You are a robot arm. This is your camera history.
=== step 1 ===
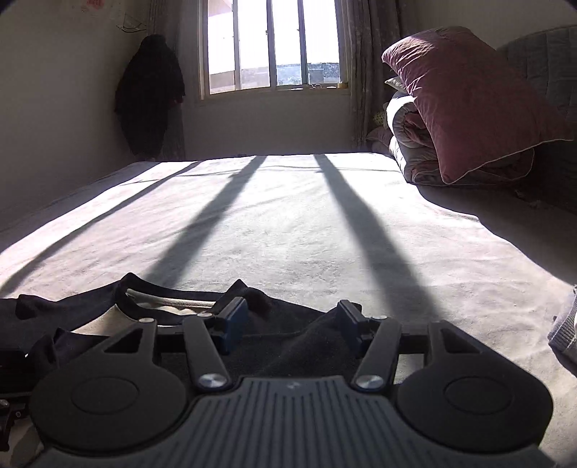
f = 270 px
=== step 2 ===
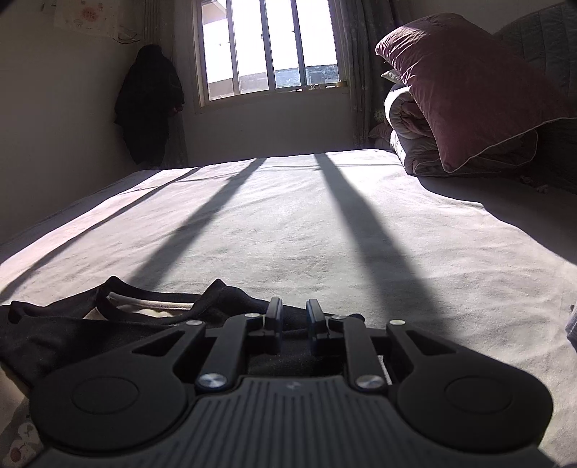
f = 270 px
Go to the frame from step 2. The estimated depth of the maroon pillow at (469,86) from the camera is 44.5 centimetres.
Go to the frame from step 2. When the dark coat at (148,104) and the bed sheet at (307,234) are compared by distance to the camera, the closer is the bed sheet.
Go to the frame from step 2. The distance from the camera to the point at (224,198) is 64.8 centimetres.
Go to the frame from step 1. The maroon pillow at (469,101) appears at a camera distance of 48.6 centimetres.
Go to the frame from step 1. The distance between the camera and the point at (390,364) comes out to 6.4 centimetres.
